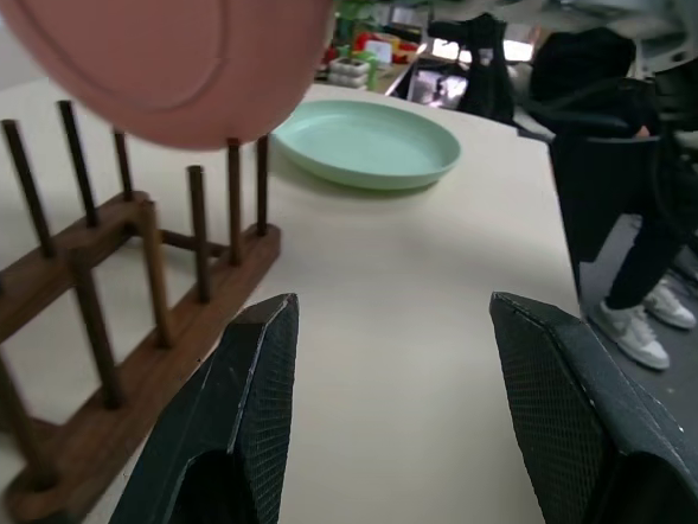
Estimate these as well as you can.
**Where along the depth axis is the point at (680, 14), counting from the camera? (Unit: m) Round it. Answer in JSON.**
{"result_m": 0.23}

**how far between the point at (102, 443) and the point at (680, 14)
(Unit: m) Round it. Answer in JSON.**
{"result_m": 0.33}

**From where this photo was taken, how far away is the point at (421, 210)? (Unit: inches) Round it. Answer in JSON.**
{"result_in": 16}

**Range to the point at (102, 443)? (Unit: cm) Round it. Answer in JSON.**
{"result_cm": 18}

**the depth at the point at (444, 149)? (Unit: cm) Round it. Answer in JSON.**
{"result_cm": 50}

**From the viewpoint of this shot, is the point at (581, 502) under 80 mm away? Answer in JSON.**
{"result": true}

